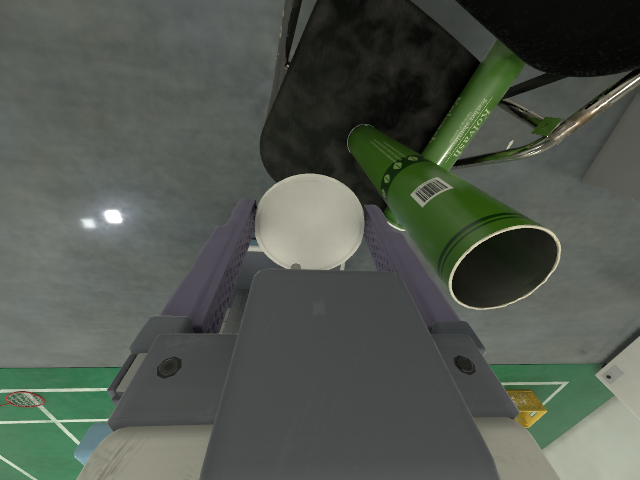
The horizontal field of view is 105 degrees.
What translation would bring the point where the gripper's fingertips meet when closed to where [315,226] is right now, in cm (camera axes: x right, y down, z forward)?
(0.4, 1.0, -1.1)

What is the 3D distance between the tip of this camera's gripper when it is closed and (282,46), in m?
0.430

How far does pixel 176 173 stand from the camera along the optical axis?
101.2 centimetres

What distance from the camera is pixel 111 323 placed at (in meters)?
1.444

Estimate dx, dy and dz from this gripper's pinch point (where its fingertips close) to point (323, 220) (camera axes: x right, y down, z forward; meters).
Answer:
(0.009, 0.006, -0.013)

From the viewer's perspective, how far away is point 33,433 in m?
2.066

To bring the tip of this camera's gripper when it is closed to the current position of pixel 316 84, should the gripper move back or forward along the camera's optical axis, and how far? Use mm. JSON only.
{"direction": "forward", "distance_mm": 318}

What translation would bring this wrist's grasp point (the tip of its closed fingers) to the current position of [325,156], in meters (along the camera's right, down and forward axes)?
(0.019, -0.171, 0.392)

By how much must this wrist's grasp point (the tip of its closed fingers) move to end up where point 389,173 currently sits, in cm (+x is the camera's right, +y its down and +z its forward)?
(8.7, -5.9, 11.8)

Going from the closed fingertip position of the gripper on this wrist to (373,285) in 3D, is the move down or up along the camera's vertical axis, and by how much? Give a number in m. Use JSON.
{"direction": "down", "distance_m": 0.027}

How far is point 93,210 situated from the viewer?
1077 mm

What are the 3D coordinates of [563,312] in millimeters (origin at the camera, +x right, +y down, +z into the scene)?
(1583, 471, 1606)

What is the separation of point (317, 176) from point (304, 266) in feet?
0.212

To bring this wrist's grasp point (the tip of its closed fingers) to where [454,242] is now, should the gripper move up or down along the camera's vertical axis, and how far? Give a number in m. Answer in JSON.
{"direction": "down", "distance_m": 0.020}

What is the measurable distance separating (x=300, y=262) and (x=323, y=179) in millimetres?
61

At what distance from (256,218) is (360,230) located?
0.216ft

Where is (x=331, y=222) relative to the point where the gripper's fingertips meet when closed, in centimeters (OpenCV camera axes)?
(1.4, 0.7, -1.2)

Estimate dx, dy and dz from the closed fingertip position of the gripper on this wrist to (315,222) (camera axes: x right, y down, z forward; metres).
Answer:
(0.004, 0.007, -0.013)

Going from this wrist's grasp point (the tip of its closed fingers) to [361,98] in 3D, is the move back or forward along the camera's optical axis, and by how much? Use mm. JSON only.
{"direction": "forward", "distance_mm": 335}

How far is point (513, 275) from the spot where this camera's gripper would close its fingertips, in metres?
0.159
